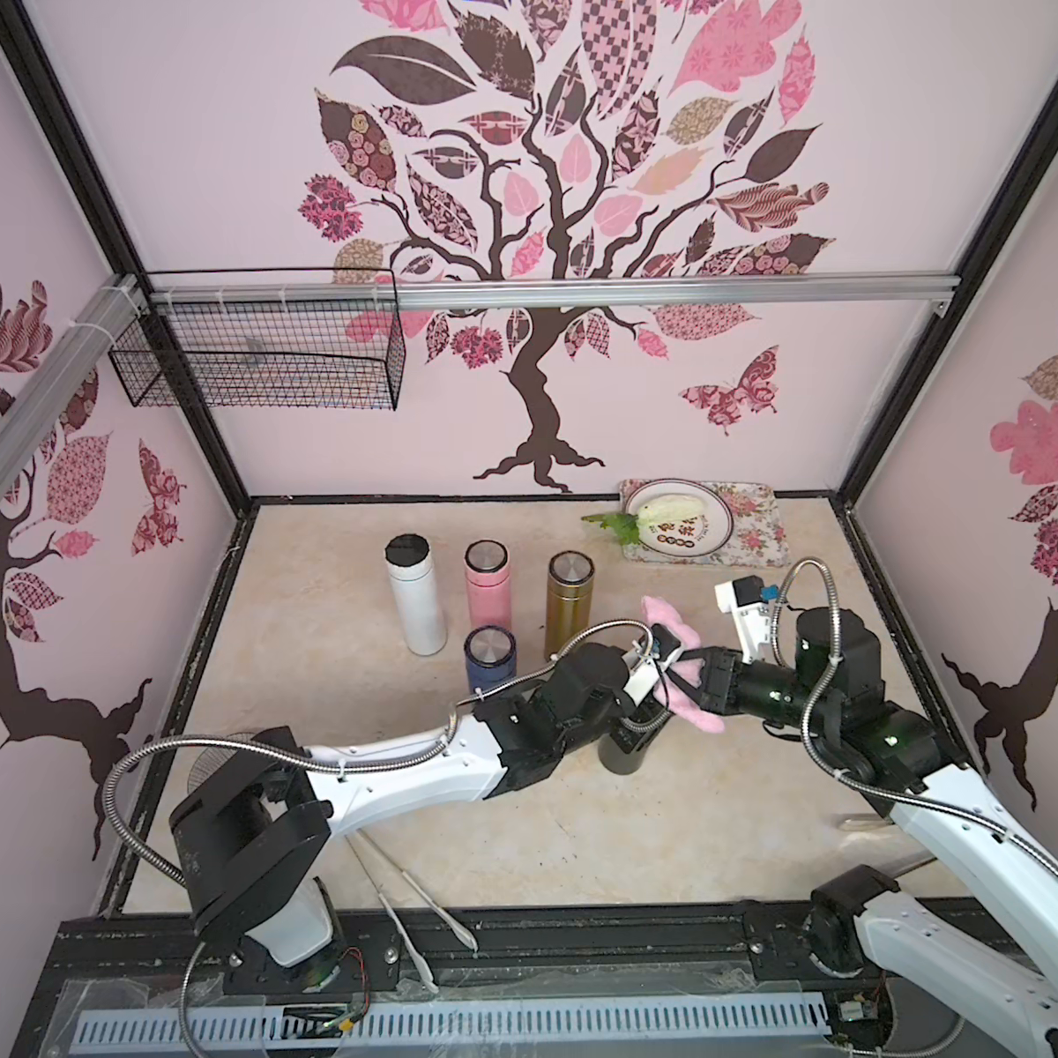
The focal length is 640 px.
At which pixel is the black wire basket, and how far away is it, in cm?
(314, 339), 96.0 cm
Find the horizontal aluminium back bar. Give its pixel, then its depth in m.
(167, 294), 0.917 m
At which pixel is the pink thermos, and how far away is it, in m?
(487, 560), 0.862 m
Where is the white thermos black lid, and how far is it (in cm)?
(408, 560), 84.8 cm
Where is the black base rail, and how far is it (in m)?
(96, 963), 0.759 m
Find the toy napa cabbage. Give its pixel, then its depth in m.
(679, 521), 1.178 m
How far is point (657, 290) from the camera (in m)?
0.95
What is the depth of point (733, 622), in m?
0.67
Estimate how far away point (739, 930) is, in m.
0.76
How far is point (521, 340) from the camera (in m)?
1.04
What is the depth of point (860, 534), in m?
1.24
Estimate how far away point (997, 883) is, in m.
0.47
